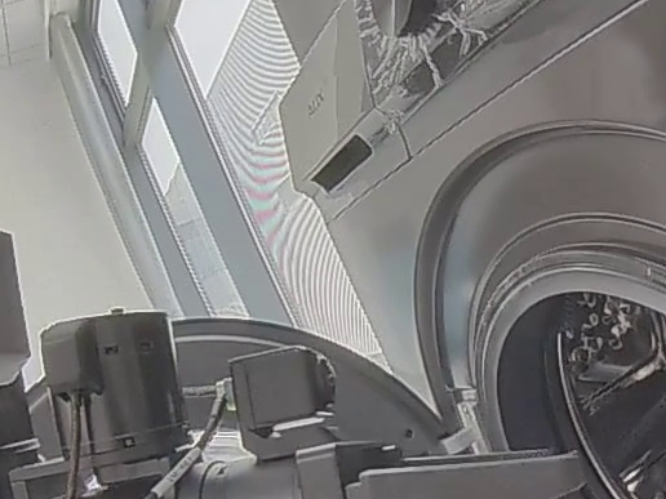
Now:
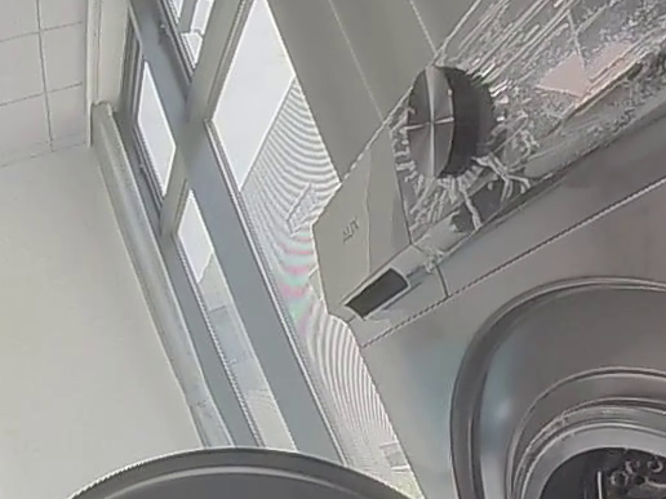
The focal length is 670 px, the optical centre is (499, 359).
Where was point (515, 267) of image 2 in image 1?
[474, 120]
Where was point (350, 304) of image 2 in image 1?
[316, 179]
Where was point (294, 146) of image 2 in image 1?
[259, 48]
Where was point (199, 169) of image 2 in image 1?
[162, 77]
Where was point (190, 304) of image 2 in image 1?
[155, 213]
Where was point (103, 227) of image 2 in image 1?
[66, 140]
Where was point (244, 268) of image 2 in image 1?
[209, 173]
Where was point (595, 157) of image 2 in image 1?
[546, 5]
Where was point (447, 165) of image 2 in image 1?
[408, 25]
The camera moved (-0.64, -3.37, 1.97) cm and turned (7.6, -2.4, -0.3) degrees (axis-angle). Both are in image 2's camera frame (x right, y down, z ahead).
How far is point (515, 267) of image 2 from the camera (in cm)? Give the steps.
In image 1: (474, 120)
Lens distortion: too large to triangulate
Depth ~ 34.7 cm
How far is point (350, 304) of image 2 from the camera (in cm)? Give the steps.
In image 1: (316, 179)
Lens distortion: too large to triangulate
Depth ~ 54.2 cm
